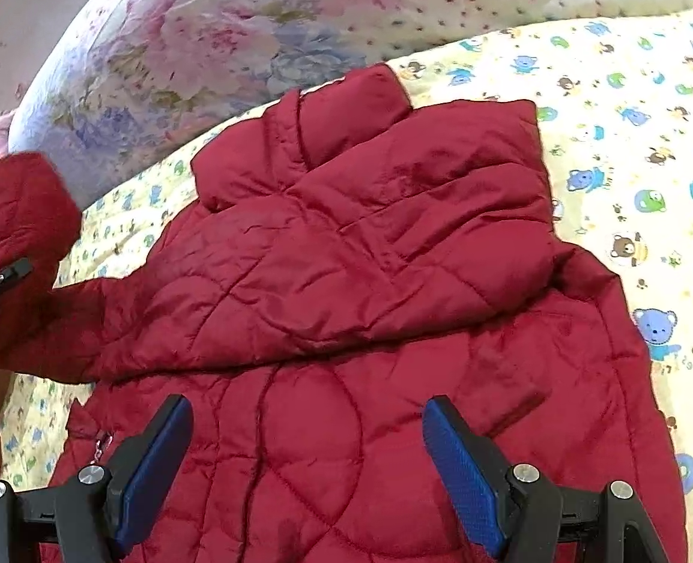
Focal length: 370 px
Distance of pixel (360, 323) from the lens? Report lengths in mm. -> 214 mm.
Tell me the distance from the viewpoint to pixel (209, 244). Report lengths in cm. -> 28.4 cm.
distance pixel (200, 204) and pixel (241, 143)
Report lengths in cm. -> 9.5 cm.
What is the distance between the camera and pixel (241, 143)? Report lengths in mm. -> 383 mm.
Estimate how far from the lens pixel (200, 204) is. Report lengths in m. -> 0.423 m.
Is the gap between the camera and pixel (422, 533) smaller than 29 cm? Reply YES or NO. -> YES.
